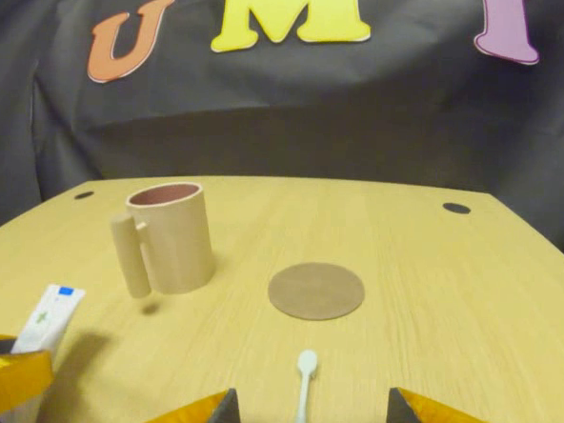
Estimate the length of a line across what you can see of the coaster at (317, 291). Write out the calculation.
Actual size ~ 9.1 cm
Edges: (268, 291), (364, 291)
Apparent size = 364 - 268 = 96 px
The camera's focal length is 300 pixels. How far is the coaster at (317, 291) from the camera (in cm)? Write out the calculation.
Depth = focal length * actual size / apparent size = 300 * 9.1 / 96 = 28.4 cm
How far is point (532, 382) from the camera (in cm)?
17.3
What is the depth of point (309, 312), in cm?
25.6
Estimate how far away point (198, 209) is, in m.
0.261
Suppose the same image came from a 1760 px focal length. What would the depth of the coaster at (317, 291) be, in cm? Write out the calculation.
Depth = focal length * actual size / apparent size = 1760 * 9.1 / 96 = 166.8 cm
